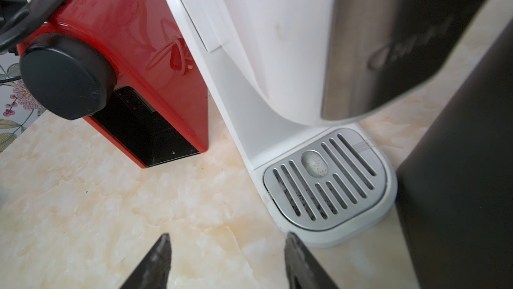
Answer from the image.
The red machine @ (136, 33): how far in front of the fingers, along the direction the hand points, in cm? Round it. approximately 16 cm
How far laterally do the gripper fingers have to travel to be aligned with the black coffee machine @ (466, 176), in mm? 125 mm right
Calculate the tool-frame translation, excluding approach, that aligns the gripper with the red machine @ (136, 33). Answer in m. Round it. 0.09 m left, then 0.08 m up
